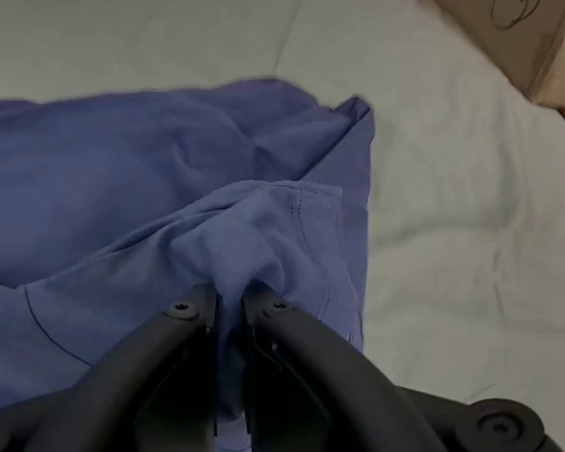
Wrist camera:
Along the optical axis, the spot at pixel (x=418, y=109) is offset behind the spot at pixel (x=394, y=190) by 0.078 m.
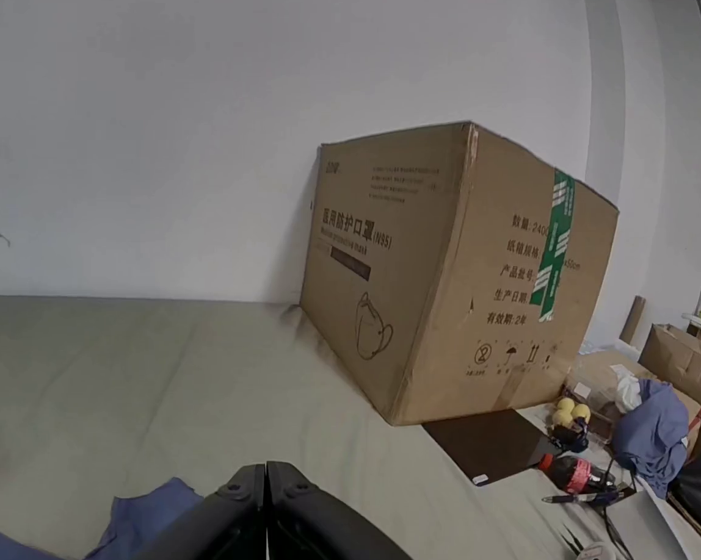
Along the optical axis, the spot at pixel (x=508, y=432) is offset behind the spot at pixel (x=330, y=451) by 0.142 m.
